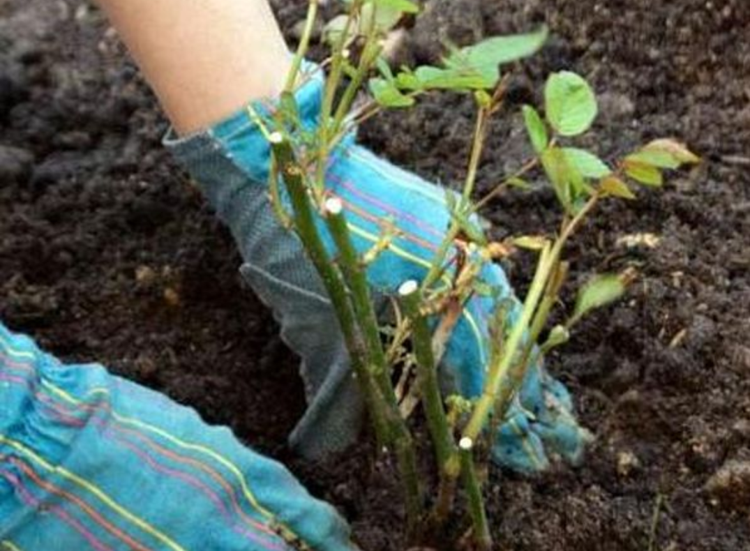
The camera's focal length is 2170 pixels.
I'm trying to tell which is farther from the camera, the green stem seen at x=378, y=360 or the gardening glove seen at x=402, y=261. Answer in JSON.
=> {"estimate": "gardening glove"}
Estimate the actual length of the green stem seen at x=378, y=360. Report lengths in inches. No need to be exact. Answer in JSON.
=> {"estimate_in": 6}
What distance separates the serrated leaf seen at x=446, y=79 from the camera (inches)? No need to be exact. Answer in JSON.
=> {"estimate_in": 34}
